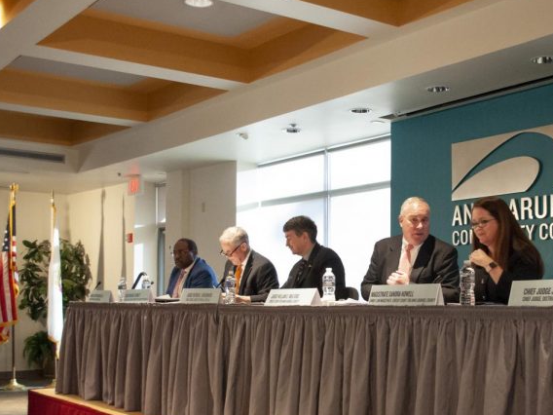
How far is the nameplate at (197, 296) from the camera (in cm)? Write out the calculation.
Endpoints: (180, 296), (220, 296)
True size ≈ 19.7 cm
Size in pixels = 220 − 180 = 40 px
Focal length ≈ 840 px
Distance = focal length × true size / size in pixels = 840 × 19.7 / 40 = 413.7 cm
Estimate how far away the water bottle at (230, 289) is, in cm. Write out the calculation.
Endpoints: (230, 270), (229, 304)
True size ≈ 17.1 cm
Size in pixels = √((230 − 229)² + (304 − 270)²) = 34 px
Distance = focal length × true size / size in pixels = 840 × 17.1 / 34 = 422.5 cm
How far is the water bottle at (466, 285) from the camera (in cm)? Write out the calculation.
Endpoints: (467, 260), (467, 305)
True size ≈ 15.1 cm
Size in pixels = 305 − 260 = 45 px
Distance = focal length × true size / size in pixels = 840 × 15.1 / 45 = 281.9 cm
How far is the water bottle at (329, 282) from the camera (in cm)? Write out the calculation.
Endpoints: (328, 267), (329, 302)
True size ≈ 15.2 cm
Size in pixels = √((329 − 328)² + (302 − 267)²) = 35 px
Distance = focal length × true size / size in pixels = 840 × 15.2 / 35 = 364.8 cm
